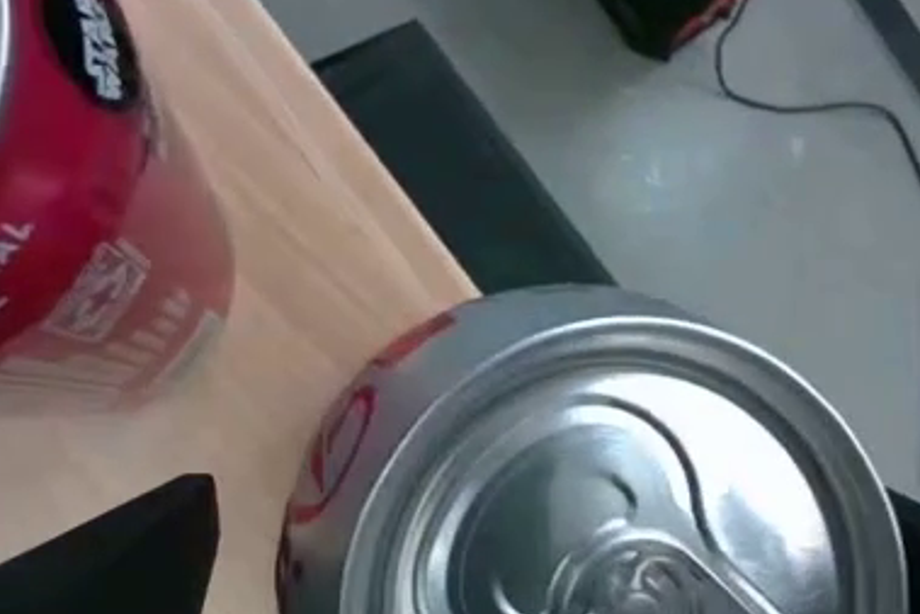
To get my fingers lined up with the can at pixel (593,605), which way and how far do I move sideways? Right by 0.4 cm.
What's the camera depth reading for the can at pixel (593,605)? 7.9 cm.
